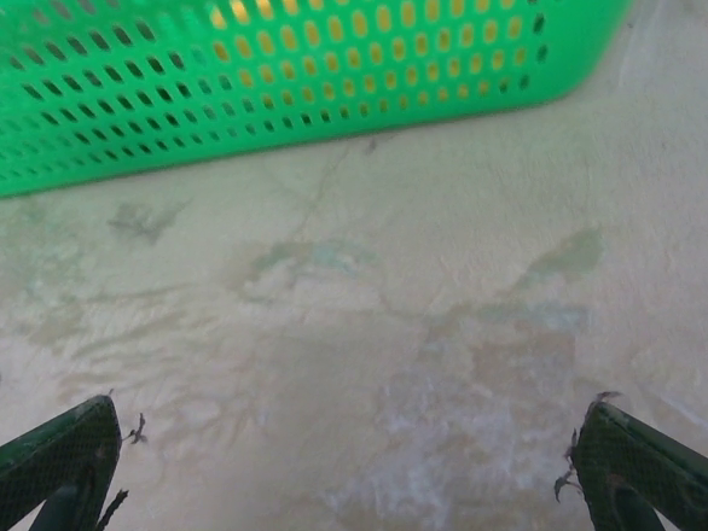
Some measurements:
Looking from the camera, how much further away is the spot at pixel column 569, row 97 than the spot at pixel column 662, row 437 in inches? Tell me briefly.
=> by 4.4 in
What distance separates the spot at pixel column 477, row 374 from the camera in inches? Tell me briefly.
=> Roughly 5.4 in.
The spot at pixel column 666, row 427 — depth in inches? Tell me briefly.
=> That's 4.7 in.
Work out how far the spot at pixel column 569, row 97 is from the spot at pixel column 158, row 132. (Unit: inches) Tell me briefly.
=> I'd say 6.3 in.
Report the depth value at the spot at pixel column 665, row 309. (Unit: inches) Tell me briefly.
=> It's about 5.4 in away.
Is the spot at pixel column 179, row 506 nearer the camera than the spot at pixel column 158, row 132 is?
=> yes
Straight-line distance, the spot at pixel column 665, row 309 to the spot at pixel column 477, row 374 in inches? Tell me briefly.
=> Somewhere around 2.3 in.
